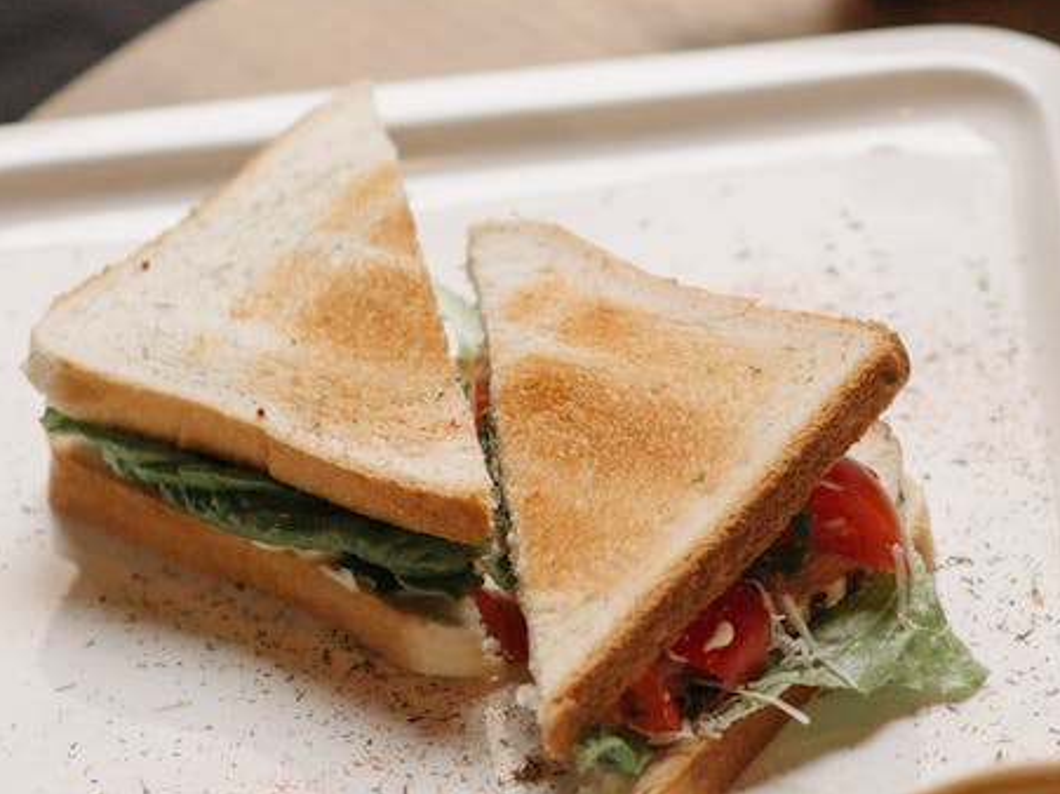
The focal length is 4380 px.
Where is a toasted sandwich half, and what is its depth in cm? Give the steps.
Position in the image: (696, 515)
Endpoints: (548, 224), (776, 731)
Size in pixels = √((776 - 548)² + (731 - 224)²) = 556 px
Real size ≈ 10.8 cm
Depth = focal length · real size / size in pixels = 4380 · 10.8 / 556 = 85.1 cm
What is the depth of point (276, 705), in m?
0.85
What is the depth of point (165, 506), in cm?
88.9
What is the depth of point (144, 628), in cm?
87.6
